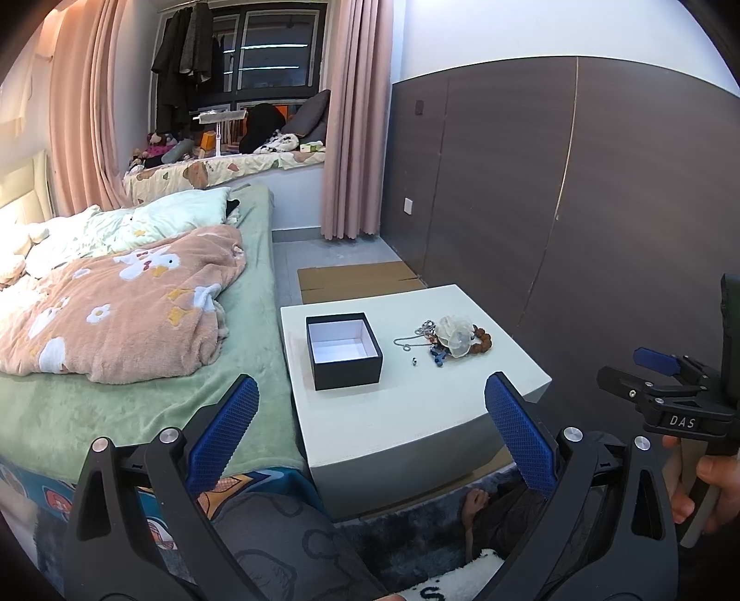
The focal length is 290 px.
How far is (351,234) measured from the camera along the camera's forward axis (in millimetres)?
2006

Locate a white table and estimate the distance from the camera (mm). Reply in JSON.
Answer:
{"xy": [416, 416], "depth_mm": 395}

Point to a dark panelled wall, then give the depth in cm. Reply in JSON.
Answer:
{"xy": [578, 208], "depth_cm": 64.7}

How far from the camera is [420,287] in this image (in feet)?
5.256

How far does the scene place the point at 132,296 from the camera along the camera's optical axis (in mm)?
449

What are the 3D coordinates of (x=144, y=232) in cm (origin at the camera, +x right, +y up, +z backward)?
(-82.1, 23.2, -77.9)

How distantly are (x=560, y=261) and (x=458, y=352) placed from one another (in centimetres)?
55.0

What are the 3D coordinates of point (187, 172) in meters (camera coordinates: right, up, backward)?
(-1.241, 0.844, -1.509)

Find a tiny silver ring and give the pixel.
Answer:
[415,362]

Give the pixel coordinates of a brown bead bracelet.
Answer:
(484, 339)

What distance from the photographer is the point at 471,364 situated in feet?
1.626

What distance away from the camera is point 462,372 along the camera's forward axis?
0.478m

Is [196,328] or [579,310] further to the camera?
[579,310]

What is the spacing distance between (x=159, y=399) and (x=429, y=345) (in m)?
0.506

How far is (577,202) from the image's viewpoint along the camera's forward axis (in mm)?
646

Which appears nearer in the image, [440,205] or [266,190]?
[440,205]

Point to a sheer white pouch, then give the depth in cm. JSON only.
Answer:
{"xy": [456, 335], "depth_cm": 49.3}

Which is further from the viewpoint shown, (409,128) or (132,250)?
(409,128)

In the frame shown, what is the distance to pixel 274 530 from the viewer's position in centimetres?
19.8

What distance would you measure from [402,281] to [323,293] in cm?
46.3

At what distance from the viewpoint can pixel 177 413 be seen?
340 millimetres

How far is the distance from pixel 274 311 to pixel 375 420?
345 millimetres
